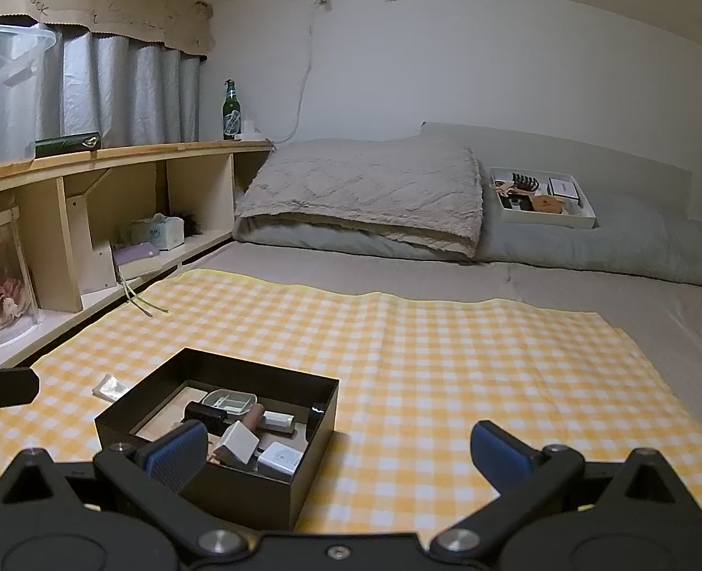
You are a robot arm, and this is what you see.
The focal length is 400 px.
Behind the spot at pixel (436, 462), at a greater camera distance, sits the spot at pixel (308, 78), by 1.006 meters.
